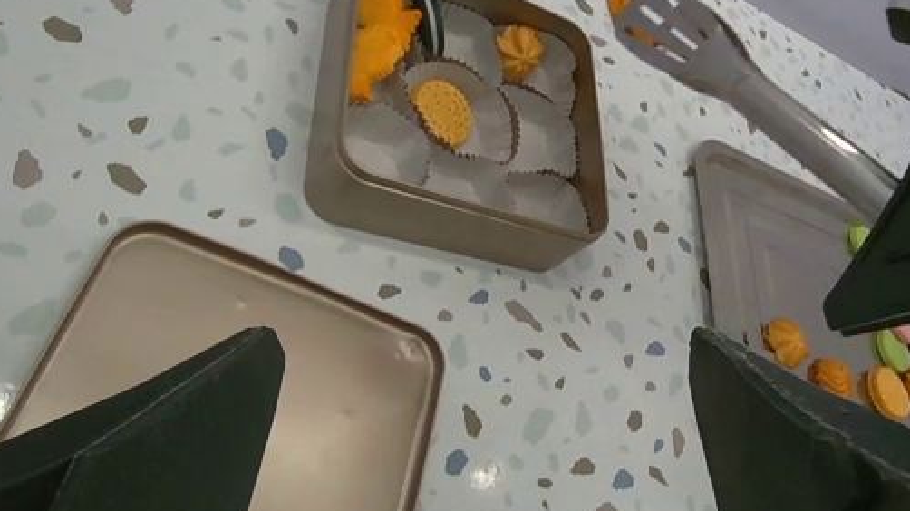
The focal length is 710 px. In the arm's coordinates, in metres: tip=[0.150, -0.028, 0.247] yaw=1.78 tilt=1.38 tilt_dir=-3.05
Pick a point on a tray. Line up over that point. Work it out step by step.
Tray: at (165, 292)
Where the gripper would land: (230, 492)
Error right in the image ≈ -0.048 m
Error up in the image ≈ 0.089 m
Image right, in the arm's axes = (cos(yaw), sin(yaw)) = (cos(1.78), sin(1.78)) = (-0.208, 0.978)
Image up, in the arm's axes = (-sin(yaw), cos(yaw)) = (-0.978, -0.208)
Move = error right × image right + error up × image up = -0.048 × (-0.208, 0.978) + 0.089 × (-0.978, -0.208) = (-0.077, -0.065) m
Target = tip + move = (0.150, -0.028) + (-0.077, -0.065) = (0.073, -0.093) m
Length of the move = √((-0.077)² + (-0.065)²) = 0.101 m
Lined up before moving (within 0.02 m)? 0.101 ≥ 0.02, so no
